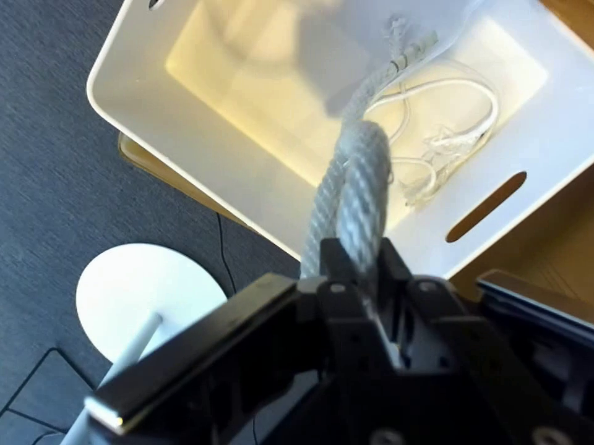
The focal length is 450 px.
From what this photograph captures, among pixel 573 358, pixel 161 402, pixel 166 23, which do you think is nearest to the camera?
pixel 161 402

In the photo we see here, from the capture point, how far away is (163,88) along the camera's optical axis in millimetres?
517

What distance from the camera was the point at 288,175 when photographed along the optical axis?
0.56 meters

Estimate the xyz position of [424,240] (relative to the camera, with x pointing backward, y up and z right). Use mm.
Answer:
(-507, -19, 140)

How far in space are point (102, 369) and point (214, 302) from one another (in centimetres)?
60.0

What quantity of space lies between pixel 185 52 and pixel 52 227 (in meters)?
1.21

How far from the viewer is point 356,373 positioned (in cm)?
8.8

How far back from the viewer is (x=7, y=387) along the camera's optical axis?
182.7cm

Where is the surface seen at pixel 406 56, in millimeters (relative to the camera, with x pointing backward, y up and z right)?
(-502, 182, 119)

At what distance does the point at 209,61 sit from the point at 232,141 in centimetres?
9.8

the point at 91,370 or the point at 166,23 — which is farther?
the point at 91,370

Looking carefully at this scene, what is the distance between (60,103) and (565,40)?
1347 mm

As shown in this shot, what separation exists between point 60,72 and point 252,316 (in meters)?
1.42

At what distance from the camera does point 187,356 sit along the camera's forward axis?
9.6 cm

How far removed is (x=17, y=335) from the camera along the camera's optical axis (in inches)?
67.22

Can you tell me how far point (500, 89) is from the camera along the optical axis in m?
0.50

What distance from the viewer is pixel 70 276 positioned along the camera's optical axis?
1567 millimetres

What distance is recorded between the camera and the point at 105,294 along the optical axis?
1.57 m

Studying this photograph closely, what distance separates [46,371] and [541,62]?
1.94 m

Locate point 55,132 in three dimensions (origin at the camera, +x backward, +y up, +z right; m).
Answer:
(-1.360, 0.275, -0.735)

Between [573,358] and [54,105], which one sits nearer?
[573,358]

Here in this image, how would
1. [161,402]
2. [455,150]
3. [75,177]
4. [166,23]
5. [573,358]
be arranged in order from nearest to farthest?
1. [161,402]
2. [573,358]
3. [166,23]
4. [455,150]
5. [75,177]

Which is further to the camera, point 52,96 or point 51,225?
point 51,225
